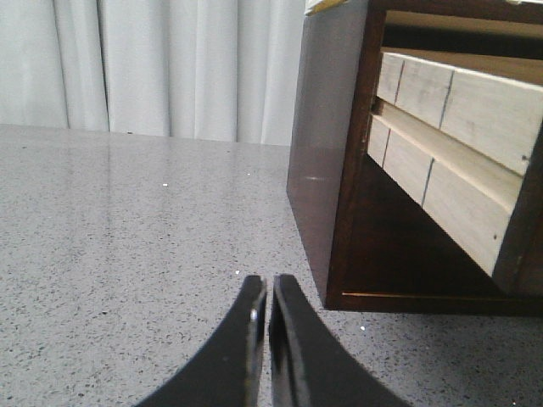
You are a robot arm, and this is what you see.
- How far apart are the speckled counter located at [128, 236] and the point at [360, 248] in real space, point to point?
- approximately 21.3cm
- How far apart are the point at [154, 138] and the point at [26, 309] in real space, point to point?
- approximately 49.4cm
- How far apart are the point at [407, 391] and the point at [382, 84] in real space, point to point?
- approximately 17.3cm
- How far apart are the point at [451, 89] and the point at [376, 30] in real space, point to point?
- approximately 8.9cm
- What's the depth to the speckled counter located at [128, 236]?
- approximately 38.0cm
